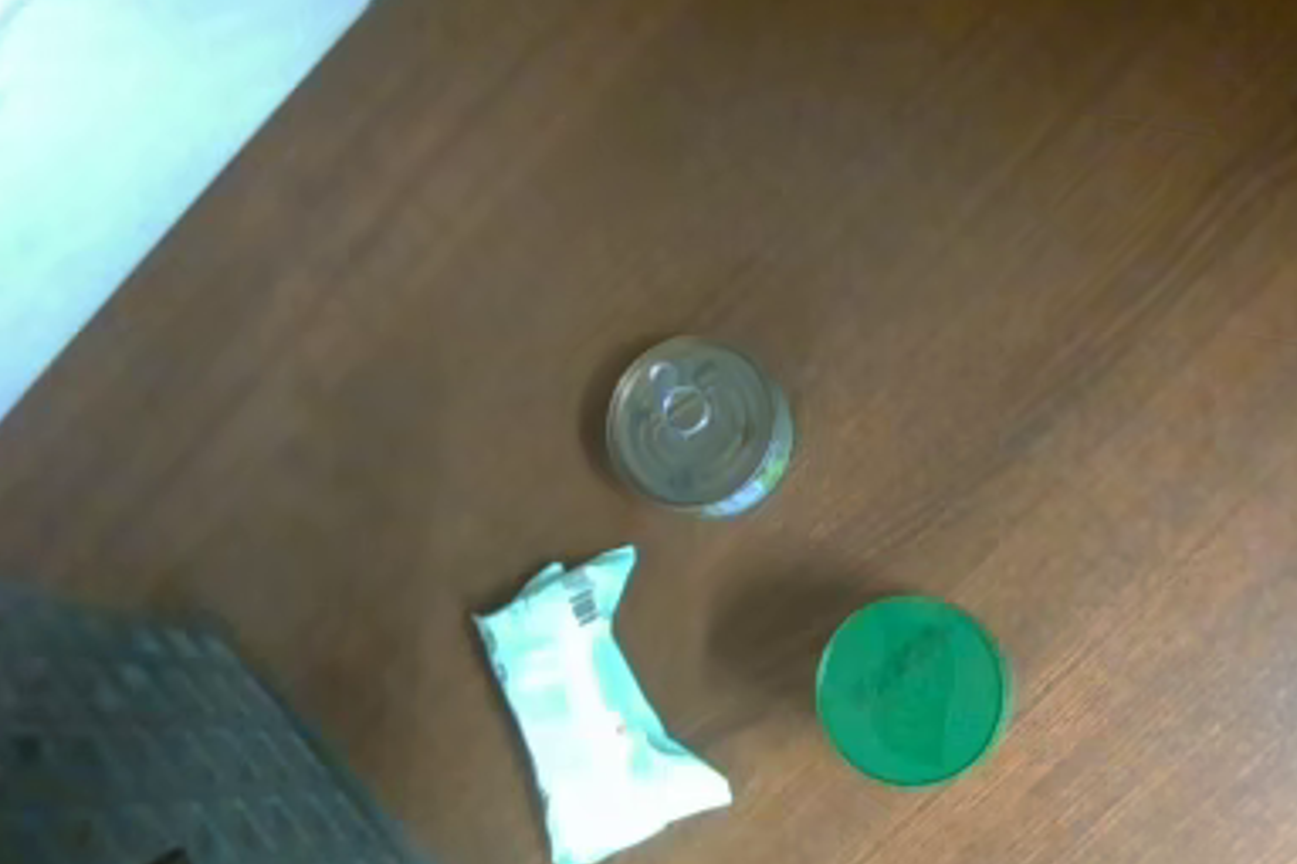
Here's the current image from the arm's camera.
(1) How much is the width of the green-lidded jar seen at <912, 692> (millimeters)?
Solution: 66 mm
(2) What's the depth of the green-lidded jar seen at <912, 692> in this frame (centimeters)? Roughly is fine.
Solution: 38 cm
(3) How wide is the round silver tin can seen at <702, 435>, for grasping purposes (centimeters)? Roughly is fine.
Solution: 8 cm
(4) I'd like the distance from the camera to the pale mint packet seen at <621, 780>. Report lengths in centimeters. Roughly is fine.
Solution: 45 cm
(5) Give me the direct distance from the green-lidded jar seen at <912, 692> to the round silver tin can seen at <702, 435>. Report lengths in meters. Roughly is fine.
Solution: 0.15 m
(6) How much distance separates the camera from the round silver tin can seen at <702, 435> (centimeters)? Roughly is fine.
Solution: 47 cm
